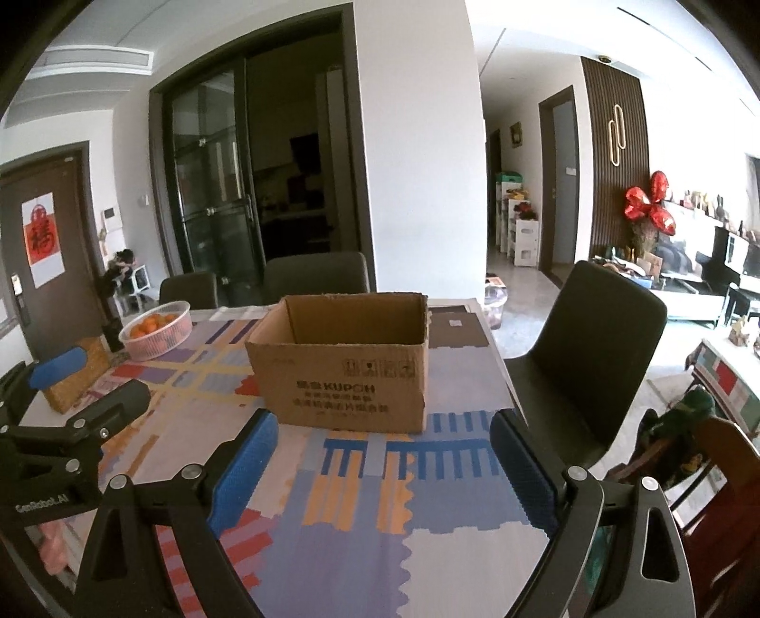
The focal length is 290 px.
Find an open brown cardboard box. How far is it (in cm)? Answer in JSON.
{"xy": [342, 381], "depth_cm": 35.0}
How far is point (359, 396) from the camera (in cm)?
36.0
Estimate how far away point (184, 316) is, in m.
0.689
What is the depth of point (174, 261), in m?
1.734
